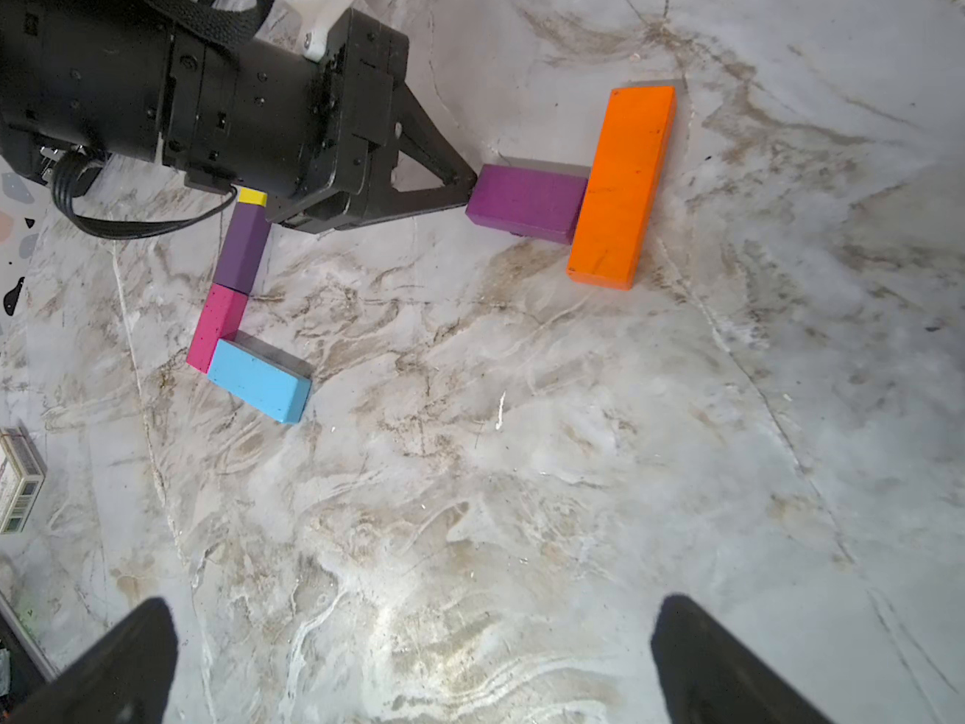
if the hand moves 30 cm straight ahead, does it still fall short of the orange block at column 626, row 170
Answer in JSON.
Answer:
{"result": false}
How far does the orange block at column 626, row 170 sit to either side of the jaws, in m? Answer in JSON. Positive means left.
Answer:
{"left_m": -0.095}
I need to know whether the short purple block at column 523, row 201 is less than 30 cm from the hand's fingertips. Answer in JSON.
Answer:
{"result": true}
